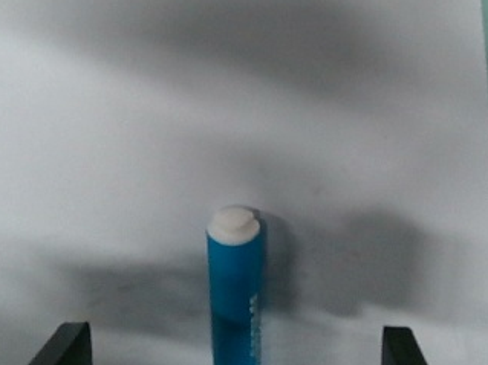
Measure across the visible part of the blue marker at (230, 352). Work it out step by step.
Actual size ≈ 1.4 cm
Endpoints: (213, 352), (260, 352)
Apparent size = 260 − 213 = 47 px
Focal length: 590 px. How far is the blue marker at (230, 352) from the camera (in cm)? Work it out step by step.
Distance from the camera = focal length × actual size ÷ apparent size = 590 × 1.4 ÷ 47 = 17.6 cm
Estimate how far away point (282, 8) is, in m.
0.159
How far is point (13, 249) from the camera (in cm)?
18.4
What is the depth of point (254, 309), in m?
0.176
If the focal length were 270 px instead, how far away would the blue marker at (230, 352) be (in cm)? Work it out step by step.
Distance from the camera = focal length × actual size ÷ apparent size = 270 × 1.4 ÷ 47 = 8.0 cm
